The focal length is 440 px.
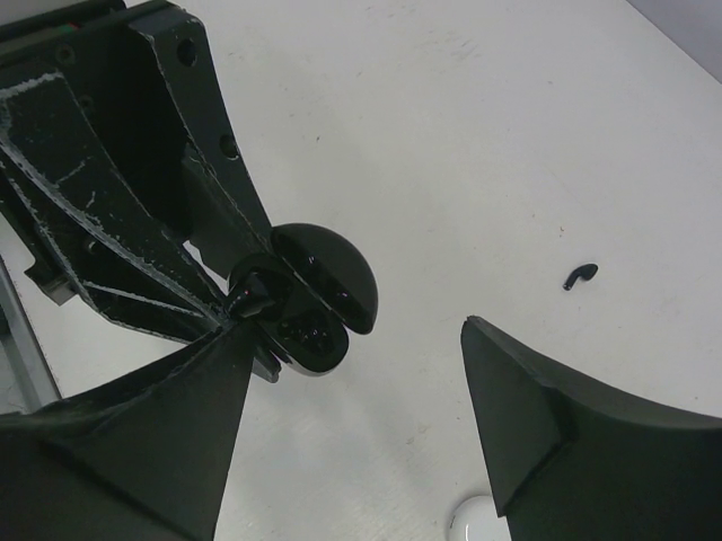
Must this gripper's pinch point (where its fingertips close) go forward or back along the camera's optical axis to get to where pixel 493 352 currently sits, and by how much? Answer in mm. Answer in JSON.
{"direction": "back", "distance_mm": 33}

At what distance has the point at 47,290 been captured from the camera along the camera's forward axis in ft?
0.55

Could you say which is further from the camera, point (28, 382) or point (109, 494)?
point (28, 382)

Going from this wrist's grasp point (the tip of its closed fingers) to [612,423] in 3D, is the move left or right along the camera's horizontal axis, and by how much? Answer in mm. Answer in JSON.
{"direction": "right", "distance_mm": 38}

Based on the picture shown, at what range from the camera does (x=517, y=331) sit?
35.5 centimetres

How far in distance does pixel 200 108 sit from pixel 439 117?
12.76 inches

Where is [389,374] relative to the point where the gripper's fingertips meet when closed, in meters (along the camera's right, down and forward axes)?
(0.022, 0.059, 0.183)

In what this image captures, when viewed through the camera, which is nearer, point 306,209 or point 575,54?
point 306,209

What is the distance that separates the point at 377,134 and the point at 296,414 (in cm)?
26.0

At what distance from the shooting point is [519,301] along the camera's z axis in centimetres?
36.5

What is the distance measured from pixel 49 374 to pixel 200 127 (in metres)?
0.26

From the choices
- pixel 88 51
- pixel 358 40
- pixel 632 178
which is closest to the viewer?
pixel 88 51

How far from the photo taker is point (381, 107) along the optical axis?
42.6cm

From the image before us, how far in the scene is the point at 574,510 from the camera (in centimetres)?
7.4

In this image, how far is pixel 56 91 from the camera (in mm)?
113

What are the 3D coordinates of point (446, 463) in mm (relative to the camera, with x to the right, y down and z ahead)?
(60, 136, 313)

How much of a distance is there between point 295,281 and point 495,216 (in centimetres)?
28.6

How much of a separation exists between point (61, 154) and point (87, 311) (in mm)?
253

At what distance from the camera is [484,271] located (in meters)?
0.37

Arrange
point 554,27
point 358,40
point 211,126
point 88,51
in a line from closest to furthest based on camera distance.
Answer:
1. point 88,51
2. point 211,126
3. point 358,40
4. point 554,27

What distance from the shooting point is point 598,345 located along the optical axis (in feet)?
1.17

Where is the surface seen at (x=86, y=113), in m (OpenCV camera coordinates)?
(-0.085, -0.049, 0.133)

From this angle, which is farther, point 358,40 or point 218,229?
point 358,40

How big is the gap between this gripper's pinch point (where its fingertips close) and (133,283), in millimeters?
86

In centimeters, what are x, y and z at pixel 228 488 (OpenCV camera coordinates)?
(-9.0, 14.5, 29.3)

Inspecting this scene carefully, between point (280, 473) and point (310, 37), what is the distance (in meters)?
0.41

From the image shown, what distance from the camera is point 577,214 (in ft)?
1.32
